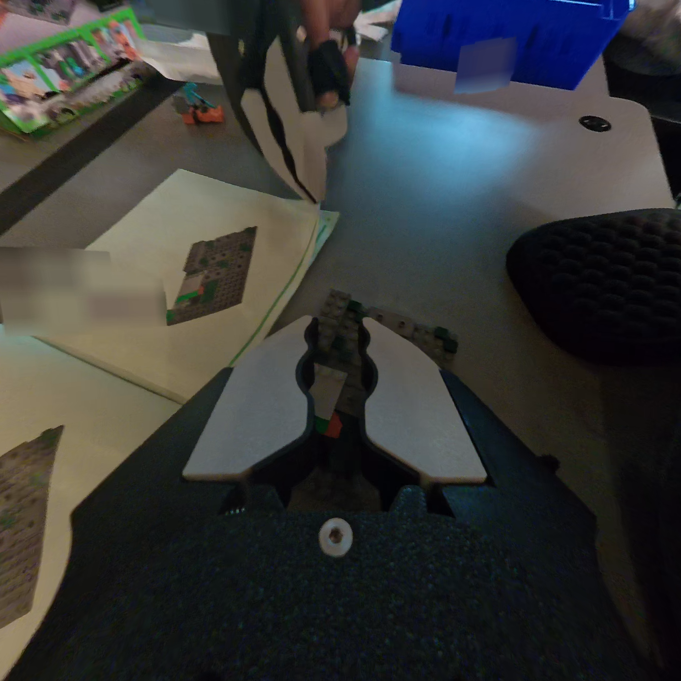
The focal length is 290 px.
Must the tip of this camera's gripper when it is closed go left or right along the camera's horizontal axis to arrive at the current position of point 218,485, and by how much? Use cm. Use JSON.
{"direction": "left", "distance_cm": 2.5}

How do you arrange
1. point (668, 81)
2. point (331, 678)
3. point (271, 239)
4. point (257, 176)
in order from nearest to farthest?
point (331, 678) → point (271, 239) → point (257, 176) → point (668, 81)

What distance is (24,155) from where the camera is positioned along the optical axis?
0.30m

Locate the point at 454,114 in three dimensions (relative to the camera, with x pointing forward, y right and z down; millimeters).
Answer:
(345, 137, -273)

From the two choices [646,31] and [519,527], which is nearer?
[519,527]

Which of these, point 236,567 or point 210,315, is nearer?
point 236,567

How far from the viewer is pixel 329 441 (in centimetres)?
16.8

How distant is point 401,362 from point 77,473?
0.571 feet

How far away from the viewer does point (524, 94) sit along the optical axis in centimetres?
36.9

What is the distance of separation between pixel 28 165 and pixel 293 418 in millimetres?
424

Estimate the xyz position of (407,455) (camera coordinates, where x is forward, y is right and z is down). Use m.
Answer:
(0.067, 0.016, 0.027)

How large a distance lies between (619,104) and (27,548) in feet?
2.23

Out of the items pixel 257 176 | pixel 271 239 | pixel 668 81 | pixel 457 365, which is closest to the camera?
pixel 457 365

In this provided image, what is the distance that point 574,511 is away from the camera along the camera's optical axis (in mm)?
153

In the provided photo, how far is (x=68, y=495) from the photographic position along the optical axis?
0.472ft

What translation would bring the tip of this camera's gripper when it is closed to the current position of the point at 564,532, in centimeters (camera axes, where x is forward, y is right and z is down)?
(-9.0, 4.4, 4.5)

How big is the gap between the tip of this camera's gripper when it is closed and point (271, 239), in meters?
0.14

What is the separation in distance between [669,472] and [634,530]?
4.3 centimetres

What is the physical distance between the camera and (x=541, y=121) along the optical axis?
0.34 metres

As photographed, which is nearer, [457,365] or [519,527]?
[519,527]

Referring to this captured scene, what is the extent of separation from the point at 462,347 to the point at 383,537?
0.18 metres

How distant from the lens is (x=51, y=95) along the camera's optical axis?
1.008 feet

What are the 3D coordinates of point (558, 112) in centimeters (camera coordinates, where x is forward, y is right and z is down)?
(34.9, 26.7, -27.8)

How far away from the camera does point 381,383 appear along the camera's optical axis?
88 mm

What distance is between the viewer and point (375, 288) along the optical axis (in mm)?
226

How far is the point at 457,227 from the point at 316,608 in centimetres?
28.0

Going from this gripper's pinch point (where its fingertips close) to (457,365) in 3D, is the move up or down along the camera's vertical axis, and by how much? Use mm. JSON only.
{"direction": "down", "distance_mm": 26}
